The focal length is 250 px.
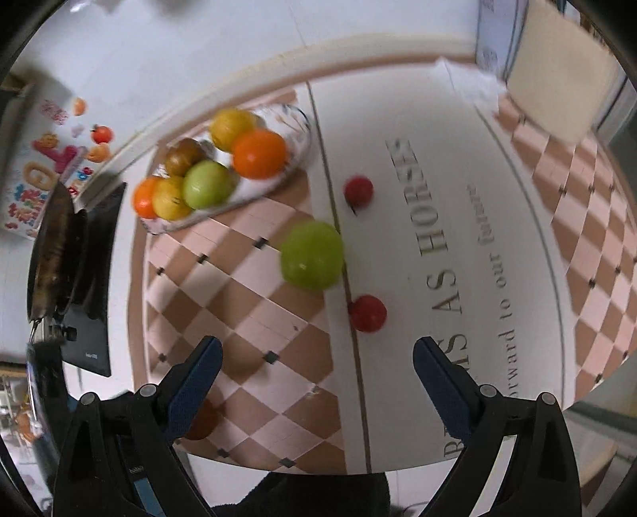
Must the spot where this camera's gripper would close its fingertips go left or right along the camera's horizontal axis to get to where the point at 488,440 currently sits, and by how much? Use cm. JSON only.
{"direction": "right", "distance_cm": 4.5}

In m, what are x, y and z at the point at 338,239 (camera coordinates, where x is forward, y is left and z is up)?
(0.199, -0.018, 0.025)

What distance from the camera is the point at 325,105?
0.285 m

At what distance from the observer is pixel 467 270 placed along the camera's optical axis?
7.82 inches

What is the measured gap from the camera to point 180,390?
0.068 m

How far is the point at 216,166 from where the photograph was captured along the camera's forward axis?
0.241 meters

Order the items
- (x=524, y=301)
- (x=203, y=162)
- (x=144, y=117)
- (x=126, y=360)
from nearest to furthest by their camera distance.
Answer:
1. (x=524, y=301)
2. (x=203, y=162)
3. (x=126, y=360)
4. (x=144, y=117)

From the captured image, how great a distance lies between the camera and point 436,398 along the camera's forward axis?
7.9cm

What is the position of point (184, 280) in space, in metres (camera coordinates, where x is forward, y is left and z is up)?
(0.278, 0.165, -0.012)

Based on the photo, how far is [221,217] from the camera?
283 millimetres

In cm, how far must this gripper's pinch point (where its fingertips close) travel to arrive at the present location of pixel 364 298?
8.1

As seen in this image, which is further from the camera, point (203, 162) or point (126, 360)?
point (126, 360)

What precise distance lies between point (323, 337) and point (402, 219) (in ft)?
0.439

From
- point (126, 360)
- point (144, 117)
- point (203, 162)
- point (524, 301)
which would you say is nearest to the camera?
point (524, 301)

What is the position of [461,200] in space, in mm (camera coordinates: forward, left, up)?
(212, -147, 71)

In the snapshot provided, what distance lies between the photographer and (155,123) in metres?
0.347

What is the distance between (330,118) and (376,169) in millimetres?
106

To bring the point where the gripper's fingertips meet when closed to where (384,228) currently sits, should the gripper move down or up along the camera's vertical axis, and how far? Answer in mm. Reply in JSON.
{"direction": "up", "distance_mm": 77}

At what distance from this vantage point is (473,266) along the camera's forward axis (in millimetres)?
198

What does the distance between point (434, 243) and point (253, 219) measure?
0.630ft

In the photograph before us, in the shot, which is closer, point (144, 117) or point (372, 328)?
point (372, 328)

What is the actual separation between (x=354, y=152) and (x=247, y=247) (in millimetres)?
160

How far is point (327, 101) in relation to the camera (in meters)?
0.286

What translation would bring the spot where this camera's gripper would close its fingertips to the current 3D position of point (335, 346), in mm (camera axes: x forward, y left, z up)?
(86, -16, -32)

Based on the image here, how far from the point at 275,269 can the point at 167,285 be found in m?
0.162

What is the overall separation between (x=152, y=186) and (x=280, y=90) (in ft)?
0.812

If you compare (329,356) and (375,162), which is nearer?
(329,356)
